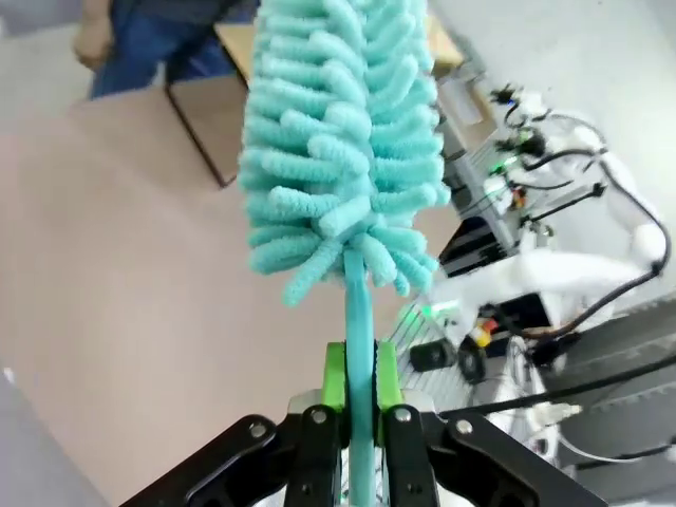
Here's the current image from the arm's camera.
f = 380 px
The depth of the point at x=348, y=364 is 127 mm.
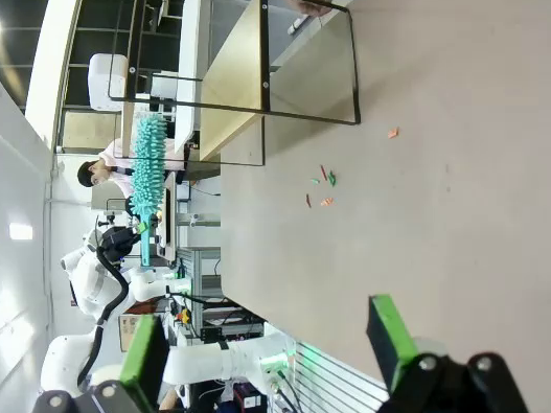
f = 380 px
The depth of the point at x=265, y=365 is 1027 mm.
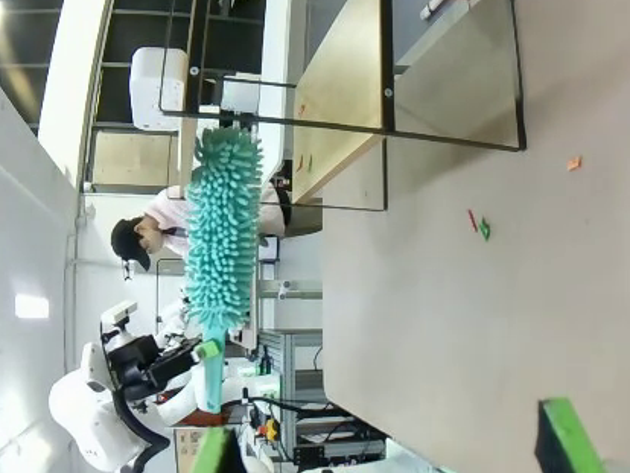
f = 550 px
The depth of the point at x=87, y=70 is 5601 mm.
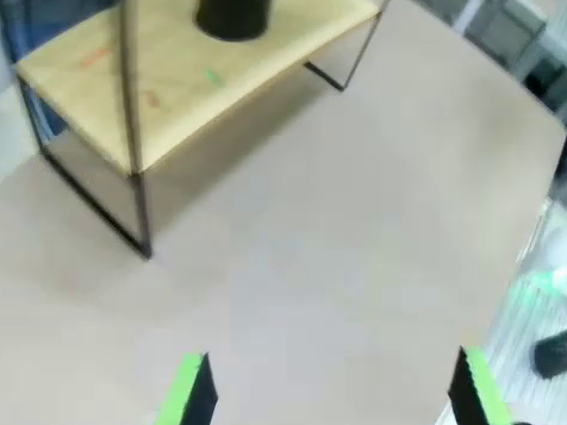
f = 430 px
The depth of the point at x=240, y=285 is 479 mm.
